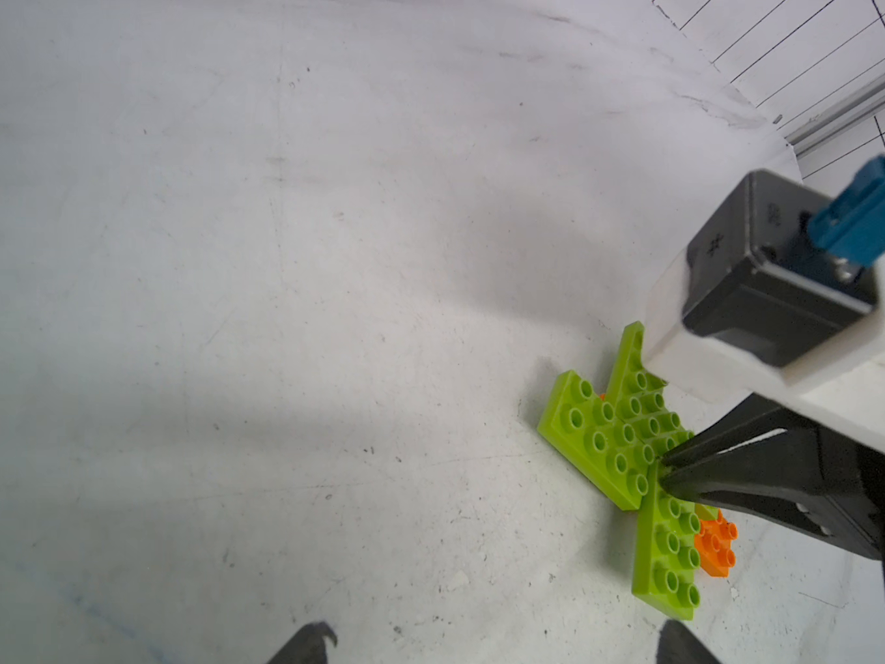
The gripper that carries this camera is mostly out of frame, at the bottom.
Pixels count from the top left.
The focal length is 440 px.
Distance from the fingertips to the pinwheel at column 618, row 432: 134 mm.
Seen from the wrist camera, the orange brick at column 717, row 542 is offset from the fingertips by 138 mm to the right.
Counting only the direction the gripper points, the orange brick at column 717, row 542 is ahead of the jaw tips by 120 mm.
